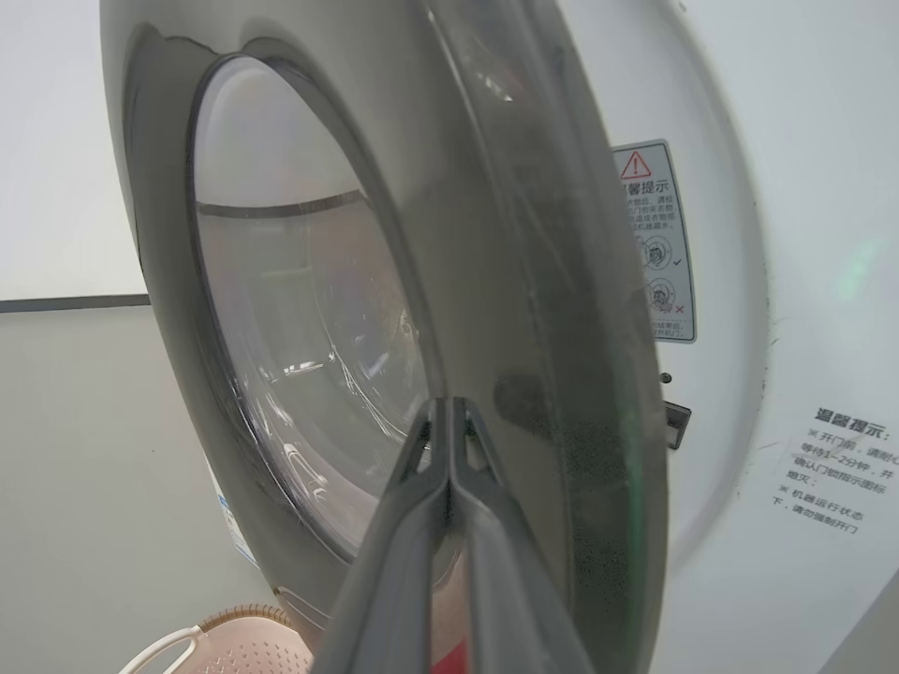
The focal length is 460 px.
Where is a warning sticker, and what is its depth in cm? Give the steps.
Location: (642, 160)
Endpoints: (639, 144), (684, 341)
Apparent size = √((684 - 639)² + (341 - 144)²) = 202 px
Actual size ≈ 8.0 cm
Depth = focal length · actual size / apparent size = 460 · 8.0 / 202 = 18.2 cm
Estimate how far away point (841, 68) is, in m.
0.12
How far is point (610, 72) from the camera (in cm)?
16.5
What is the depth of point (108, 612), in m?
0.58
